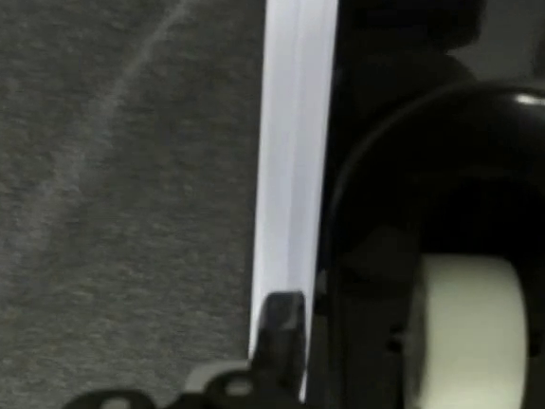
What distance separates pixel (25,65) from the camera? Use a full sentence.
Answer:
The distance from the camera to pixel (25,65) comes out to 215 millimeters.
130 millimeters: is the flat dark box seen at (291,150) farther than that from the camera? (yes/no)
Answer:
yes
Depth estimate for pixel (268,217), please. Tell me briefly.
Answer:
Pixel (268,217) lies at roughly 218 millimeters from the camera.
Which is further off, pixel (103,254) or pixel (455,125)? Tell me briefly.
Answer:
For pixel (103,254) versus pixel (455,125), the deeper object is pixel (103,254).
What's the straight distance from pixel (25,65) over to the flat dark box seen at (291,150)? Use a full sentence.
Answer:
Measured point to point, pixel (25,65) and the flat dark box seen at (291,150) are 80 millimeters apart.
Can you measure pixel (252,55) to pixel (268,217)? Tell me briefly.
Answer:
Pixel (252,55) and pixel (268,217) sit about 49 millimeters from each other.
